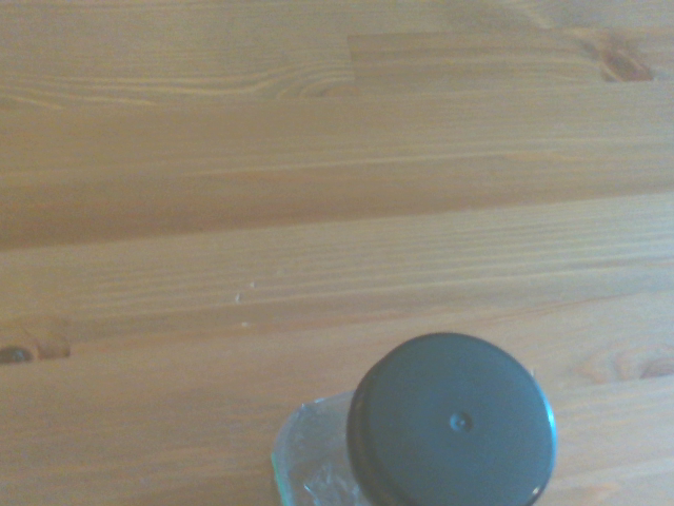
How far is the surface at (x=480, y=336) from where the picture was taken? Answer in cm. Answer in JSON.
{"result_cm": 33.9}
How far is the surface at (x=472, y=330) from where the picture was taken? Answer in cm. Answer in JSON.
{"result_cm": 34.0}
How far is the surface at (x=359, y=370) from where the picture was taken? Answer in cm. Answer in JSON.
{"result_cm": 32.4}
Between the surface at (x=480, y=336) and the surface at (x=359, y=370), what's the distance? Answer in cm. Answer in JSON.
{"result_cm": 6.8}
